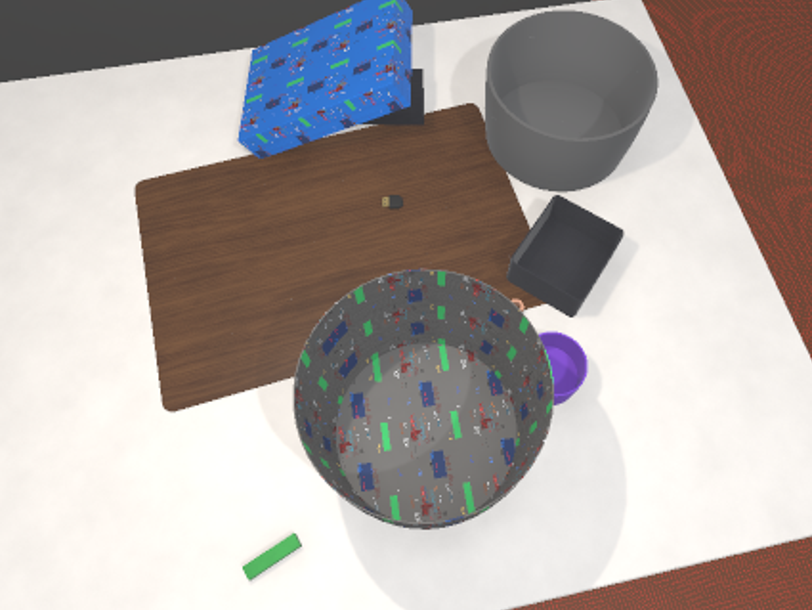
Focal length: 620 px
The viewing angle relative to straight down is 23°.
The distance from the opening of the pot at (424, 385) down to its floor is 18.4 cm.
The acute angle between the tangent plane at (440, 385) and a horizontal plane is 0°.
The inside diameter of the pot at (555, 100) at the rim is 21.6 cm.
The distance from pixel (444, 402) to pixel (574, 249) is 27.6 cm.
